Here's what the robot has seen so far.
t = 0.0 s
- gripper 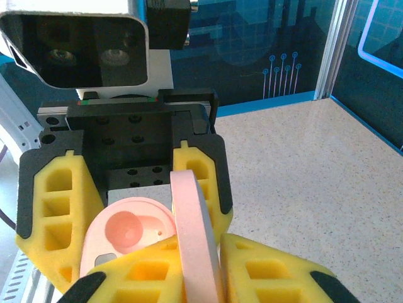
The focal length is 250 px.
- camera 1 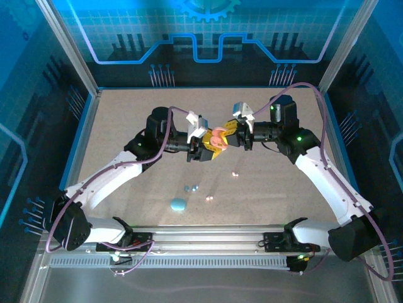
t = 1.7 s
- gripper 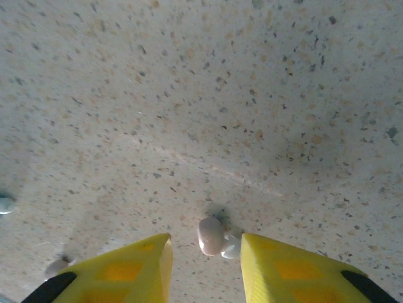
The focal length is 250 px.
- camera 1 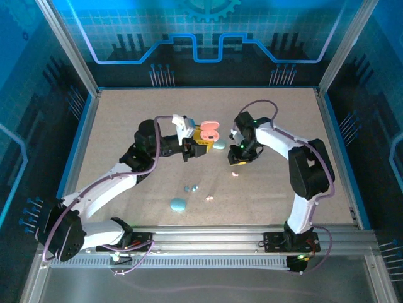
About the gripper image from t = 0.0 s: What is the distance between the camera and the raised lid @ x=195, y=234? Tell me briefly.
About 6.8 centimetres.

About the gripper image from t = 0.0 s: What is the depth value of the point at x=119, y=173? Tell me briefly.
It's roughly 15.0 centimetres from the lens.

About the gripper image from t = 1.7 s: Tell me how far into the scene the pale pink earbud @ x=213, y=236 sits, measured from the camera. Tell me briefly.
About 12.8 centimetres from the camera.

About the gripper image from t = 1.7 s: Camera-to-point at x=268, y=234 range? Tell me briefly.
The camera is 13.2 centimetres from the point at x=268, y=234.

